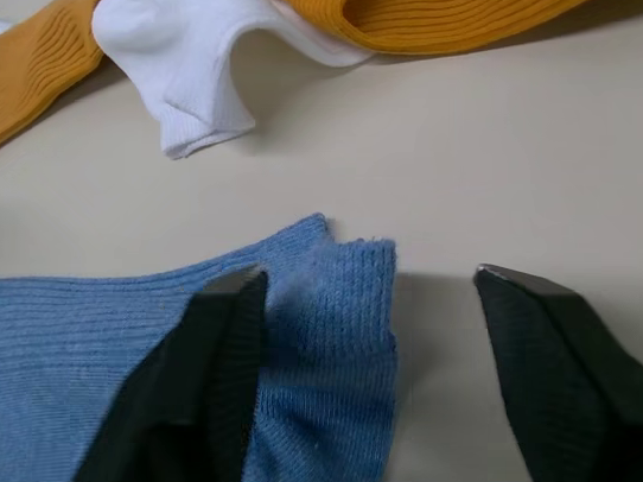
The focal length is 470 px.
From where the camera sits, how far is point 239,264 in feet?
0.45

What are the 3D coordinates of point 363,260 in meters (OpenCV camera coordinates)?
(0.008, 0.004, 0.092)

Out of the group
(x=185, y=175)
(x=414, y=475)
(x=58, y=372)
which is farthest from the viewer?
(x=185, y=175)

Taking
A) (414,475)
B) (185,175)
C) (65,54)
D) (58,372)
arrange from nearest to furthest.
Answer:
(414,475) < (58,372) < (185,175) < (65,54)

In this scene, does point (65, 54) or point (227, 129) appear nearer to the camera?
point (227, 129)

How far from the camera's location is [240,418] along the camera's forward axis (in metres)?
0.08

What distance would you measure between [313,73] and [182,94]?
0.05 m

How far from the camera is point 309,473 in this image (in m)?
0.10

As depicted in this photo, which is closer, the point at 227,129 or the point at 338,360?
the point at 338,360

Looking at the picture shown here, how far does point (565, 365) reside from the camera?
65 millimetres

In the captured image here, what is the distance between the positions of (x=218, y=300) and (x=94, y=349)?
0.08m

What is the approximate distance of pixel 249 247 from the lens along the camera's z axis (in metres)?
0.14

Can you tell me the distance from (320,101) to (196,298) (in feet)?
0.36

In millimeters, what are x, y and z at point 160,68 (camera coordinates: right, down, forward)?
(-63, -67, 179)

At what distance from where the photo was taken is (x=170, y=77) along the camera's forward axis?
175mm

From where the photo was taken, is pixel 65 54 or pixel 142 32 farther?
pixel 65 54

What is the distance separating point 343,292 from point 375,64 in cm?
10.4

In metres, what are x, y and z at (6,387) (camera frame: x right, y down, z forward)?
(-0.098, 0.045, 0.146)

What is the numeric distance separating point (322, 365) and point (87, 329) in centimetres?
8.3

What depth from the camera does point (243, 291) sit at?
7.9 cm

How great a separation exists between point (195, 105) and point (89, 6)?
92 millimetres

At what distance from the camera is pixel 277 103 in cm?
17.2

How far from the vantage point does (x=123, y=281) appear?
0.489ft
